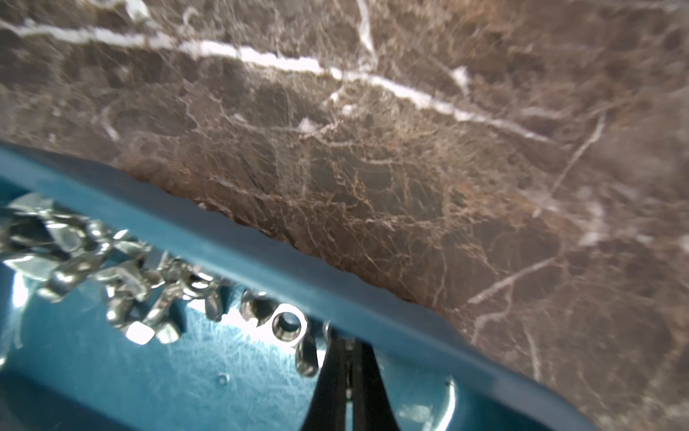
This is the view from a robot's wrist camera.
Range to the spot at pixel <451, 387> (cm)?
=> 11.4 cm.
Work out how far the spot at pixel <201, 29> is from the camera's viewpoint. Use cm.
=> 11.1 cm.
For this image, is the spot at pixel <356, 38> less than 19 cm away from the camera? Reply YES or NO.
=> YES.
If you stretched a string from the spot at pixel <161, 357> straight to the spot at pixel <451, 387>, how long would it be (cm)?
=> 14.1 cm.
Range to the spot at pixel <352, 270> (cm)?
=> 11.5 cm.
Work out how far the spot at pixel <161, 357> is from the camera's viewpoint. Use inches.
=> 4.7 in.
